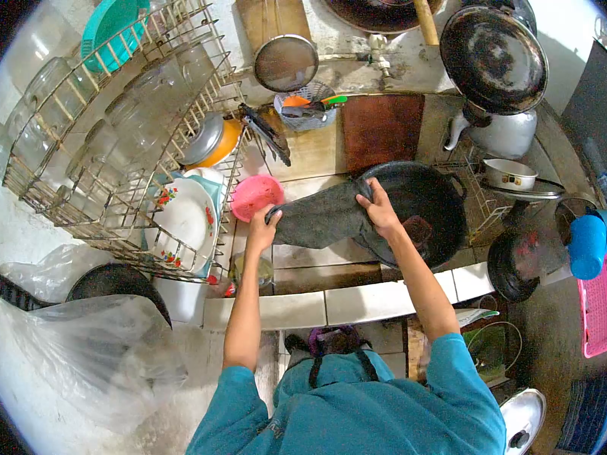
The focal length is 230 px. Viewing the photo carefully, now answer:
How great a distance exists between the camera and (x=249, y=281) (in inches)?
17.96

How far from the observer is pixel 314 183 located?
1008 millimetres

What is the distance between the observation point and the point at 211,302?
0.693 metres

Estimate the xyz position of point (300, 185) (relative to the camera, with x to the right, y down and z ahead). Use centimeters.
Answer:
(-1.3, -18.4, 102.3)

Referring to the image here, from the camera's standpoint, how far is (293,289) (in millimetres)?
850

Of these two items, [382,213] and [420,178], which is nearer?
[382,213]

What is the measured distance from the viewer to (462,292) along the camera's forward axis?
56.4 cm

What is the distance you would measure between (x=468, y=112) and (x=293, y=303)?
0.819 metres

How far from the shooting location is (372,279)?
80.1 cm

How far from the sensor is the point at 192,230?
476 millimetres

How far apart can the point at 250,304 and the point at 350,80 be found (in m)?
0.667

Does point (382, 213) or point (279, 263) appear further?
point (279, 263)

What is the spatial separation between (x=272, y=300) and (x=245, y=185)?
1.744ft

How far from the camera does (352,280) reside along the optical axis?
2.675ft

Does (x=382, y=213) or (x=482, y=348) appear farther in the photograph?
(x=482, y=348)

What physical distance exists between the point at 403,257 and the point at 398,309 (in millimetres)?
265

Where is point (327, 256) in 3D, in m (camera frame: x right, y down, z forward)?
(0.088, 0.106, 0.858)

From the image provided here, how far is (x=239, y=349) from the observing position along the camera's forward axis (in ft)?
1.248

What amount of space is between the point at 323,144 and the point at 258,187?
0.330 metres

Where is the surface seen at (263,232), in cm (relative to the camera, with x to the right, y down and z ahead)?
(-8.8, 1.1, 51.1)

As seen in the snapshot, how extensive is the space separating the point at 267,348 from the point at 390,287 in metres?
0.884
